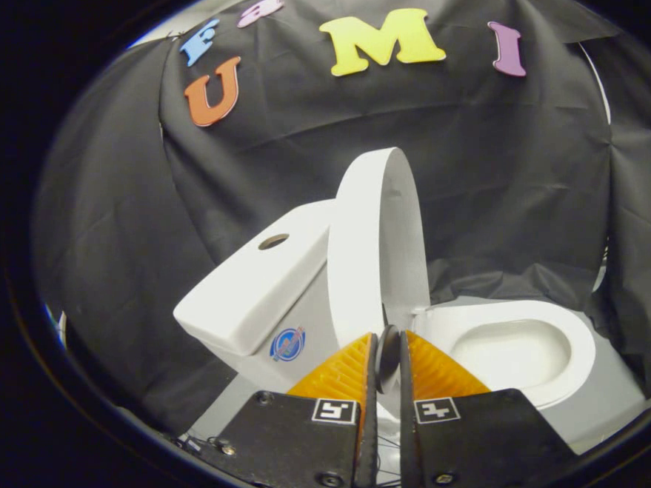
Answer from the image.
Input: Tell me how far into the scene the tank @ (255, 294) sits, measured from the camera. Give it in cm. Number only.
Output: 21.9
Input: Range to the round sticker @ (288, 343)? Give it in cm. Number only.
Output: 23.3
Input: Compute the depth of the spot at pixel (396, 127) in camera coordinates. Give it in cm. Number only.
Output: 71.6
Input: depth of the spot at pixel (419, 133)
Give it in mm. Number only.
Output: 708
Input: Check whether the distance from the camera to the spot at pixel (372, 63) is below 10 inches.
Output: No
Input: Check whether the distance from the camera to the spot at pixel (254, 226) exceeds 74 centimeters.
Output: Yes
